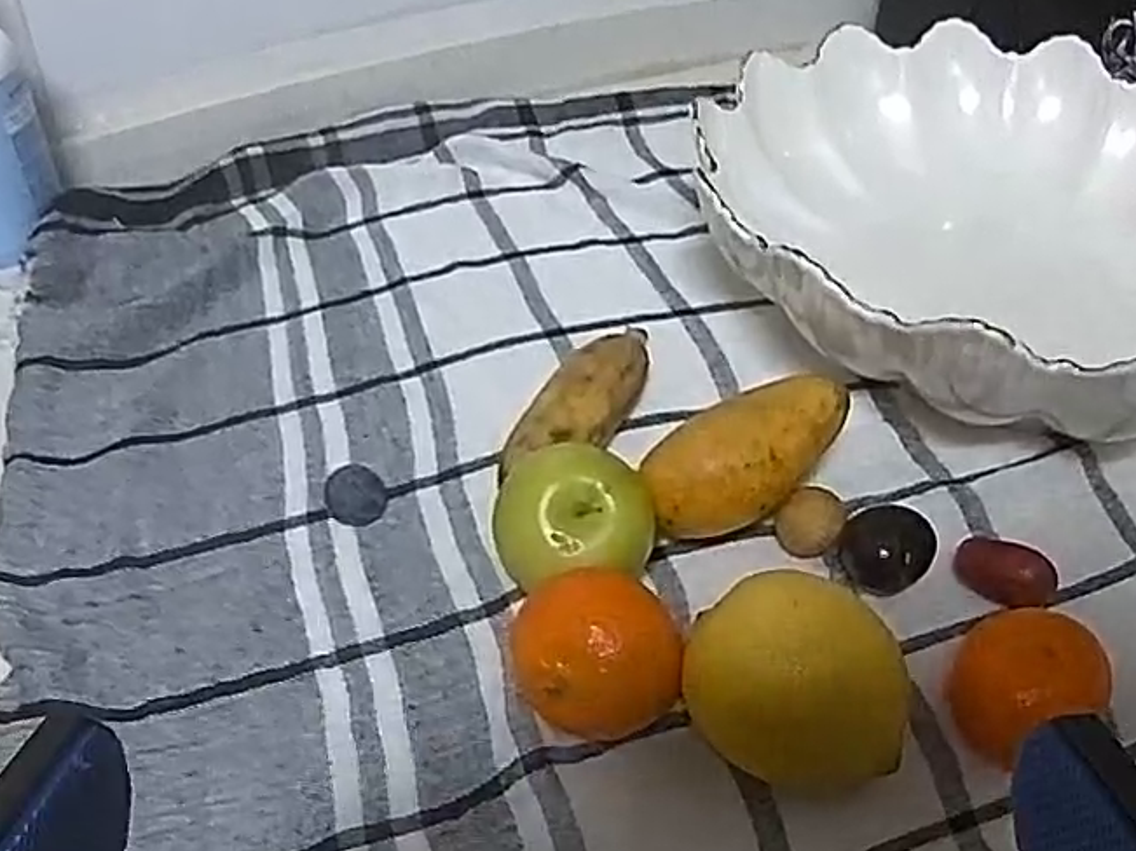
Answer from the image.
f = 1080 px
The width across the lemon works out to 0.057 meters.
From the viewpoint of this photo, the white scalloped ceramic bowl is 0.467 meters away.
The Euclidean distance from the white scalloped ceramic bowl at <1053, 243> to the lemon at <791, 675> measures 0.312 meters.
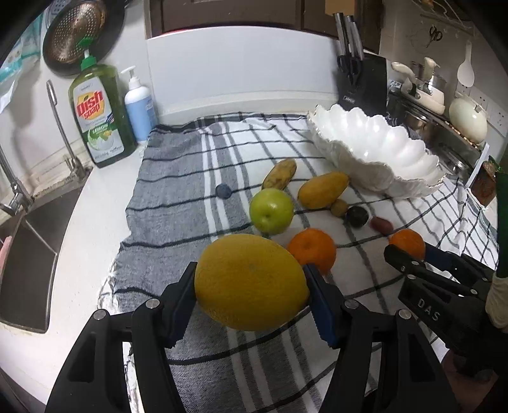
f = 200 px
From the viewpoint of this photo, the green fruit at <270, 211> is 0.194 meters away.
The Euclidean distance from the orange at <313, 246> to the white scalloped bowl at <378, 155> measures 0.325 meters.
